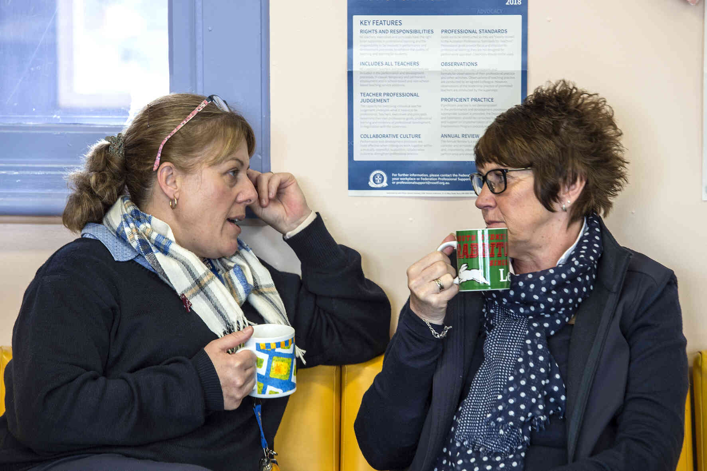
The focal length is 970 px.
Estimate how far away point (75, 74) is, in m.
1.837
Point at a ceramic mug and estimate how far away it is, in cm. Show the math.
Position in the image: (481, 259)
Endpoints: (475, 229), (487, 290)
Span in pixels = sqrt((487 - 475)^2 + (290 - 229)^2) = 62 px
Actual span: about 8.7 cm
Depth = focal length * actual span / span in pixels = 970 * 8.7 / 62 = 136.1 cm
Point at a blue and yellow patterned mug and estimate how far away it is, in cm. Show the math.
Position in the image: (273, 360)
Endpoints: (271, 324), (276, 396)
Span in pixels = sqrt((276 - 271)^2 + (396 - 324)^2) = 72 px
Actual span: about 10.9 cm
Depth = focal length * actual span / span in pixels = 970 * 10.9 / 72 = 146.8 cm
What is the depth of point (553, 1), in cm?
178.3
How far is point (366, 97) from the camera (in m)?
1.791
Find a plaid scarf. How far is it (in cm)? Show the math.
Position in the image: (199, 274)
Endpoints: (106, 213), (304, 350)
Span in pixels = sqrt((304 - 106)^2 + (350 - 213)^2) = 241 px
Actual span: about 38.3 cm
Depth = focal length * actual span / span in pixels = 970 * 38.3 / 241 = 154.2 cm
